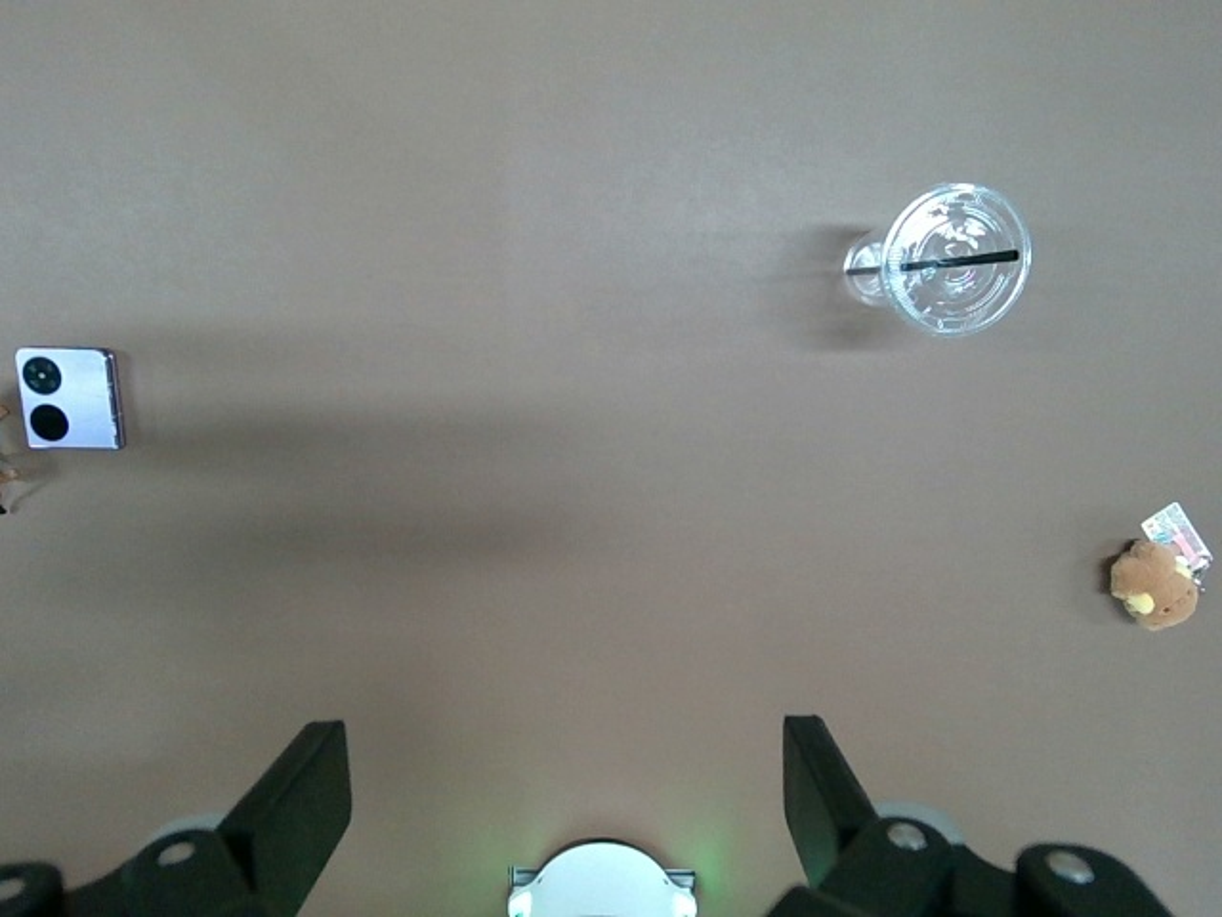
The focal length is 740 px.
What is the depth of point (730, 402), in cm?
63.8
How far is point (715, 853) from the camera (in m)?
0.735
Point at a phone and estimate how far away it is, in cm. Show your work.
Position in the image: (69, 383)
Endpoints: (69, 348), (69, 447)
Apparent size = 447 - 348 = 99 px
Actual size: about 8.5 cm
Depth = focal length * actual size / apparent size = 740 * 8.5 / 99 = 63.5 cm
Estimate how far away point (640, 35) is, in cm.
57.4
